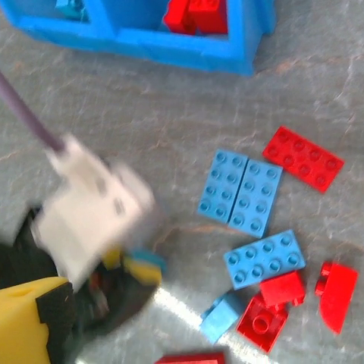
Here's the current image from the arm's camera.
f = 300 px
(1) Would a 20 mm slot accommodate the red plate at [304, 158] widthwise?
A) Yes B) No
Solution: B
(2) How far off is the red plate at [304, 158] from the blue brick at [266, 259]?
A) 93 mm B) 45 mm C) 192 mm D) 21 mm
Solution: A
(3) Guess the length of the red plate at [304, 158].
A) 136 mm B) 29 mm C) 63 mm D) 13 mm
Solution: C
